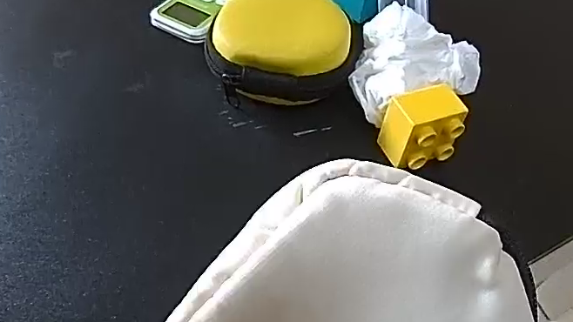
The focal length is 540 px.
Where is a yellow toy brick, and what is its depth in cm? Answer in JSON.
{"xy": [421, 123], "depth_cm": 22.5}
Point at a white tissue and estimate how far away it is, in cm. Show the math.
Position in the image: (407, 56)
Edge pixels: (350, 77), (452, 40)
Span in pixels = sqrt((452 - 350)^2 + (77 - 40)^2) = 109 px
Actual span: about 5.2 cm
Distance = focal length * actual span / span in pixels = 540 * 5.2 / 109 = 25.8 cm
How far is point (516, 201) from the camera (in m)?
0.249
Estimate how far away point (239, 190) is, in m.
0.227
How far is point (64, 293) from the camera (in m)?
0.185
